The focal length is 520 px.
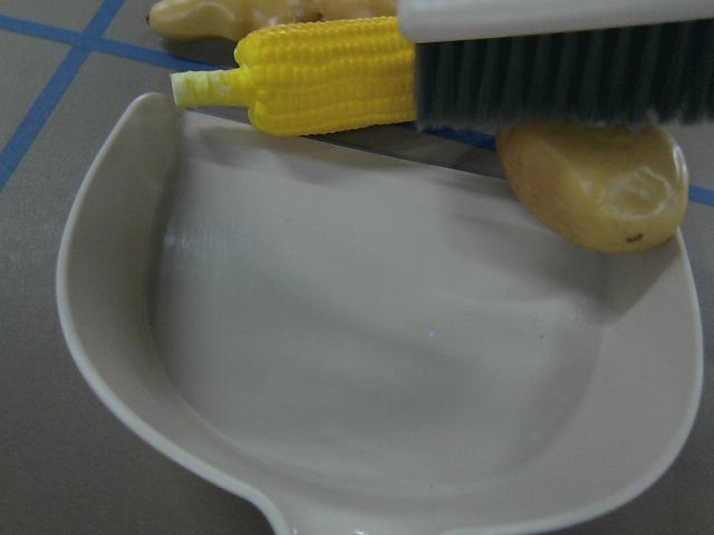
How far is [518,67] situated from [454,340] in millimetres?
107

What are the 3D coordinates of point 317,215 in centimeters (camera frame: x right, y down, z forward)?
(-1.8, -2.5, 23.6)

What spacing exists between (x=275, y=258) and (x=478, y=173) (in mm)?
110

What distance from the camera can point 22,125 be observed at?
0.243 metres

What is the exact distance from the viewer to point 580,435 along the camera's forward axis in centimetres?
20.4

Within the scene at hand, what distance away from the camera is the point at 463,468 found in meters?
0.195

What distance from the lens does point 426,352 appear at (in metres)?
0.214

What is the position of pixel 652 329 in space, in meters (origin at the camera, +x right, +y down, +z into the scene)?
(0.119, 0.024, 0.210)

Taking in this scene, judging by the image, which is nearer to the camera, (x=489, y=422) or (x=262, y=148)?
(x=489, y=422)

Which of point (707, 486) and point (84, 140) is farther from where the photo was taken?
point (84, 140)

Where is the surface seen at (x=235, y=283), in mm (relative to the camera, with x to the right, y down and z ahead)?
(-51, 6, 218)

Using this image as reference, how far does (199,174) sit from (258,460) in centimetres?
13.0

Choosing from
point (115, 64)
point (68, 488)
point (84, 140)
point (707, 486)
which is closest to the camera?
point (68, 488)

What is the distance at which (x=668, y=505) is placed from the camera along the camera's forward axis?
0.649 feet

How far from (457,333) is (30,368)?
16.8cm

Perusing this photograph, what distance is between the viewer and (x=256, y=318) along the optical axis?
21.3cm

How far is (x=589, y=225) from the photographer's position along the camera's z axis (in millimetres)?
191

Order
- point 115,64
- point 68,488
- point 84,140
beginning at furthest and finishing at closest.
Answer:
point 115,64 > point 84,140 > point 68,488

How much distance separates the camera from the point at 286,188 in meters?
0.240

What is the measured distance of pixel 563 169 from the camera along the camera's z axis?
0.634 ft

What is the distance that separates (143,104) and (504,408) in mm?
205

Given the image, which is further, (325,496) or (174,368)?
(174,368)

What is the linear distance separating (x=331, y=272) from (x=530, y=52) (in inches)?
4.46
